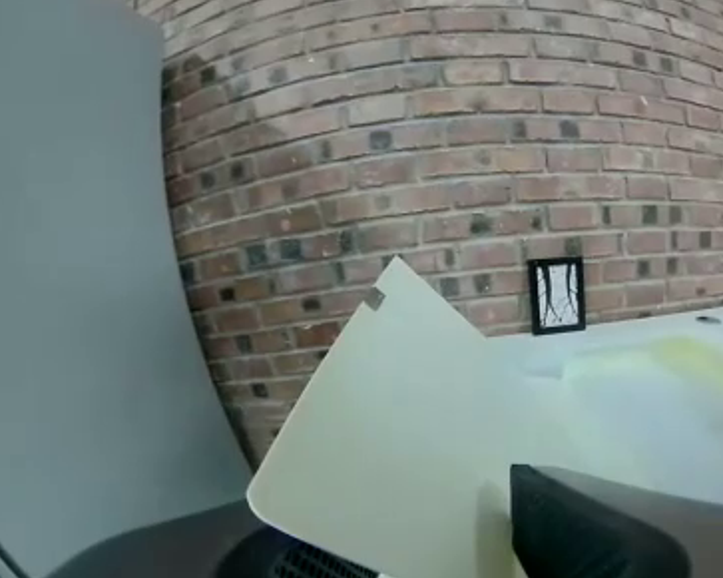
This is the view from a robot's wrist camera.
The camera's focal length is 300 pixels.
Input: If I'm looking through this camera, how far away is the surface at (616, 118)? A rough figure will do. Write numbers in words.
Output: Four hundred thirty-three millimetres
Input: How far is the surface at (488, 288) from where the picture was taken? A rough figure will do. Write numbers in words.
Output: Five hundred fifty-two millimetres
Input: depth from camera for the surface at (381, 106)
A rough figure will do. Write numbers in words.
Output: Five hundred thirty-five millimetres
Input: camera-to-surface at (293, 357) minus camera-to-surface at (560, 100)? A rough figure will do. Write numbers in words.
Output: Two hundred twelve millimetres
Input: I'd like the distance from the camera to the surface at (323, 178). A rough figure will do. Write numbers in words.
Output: Five hundred eighty-two millimetres
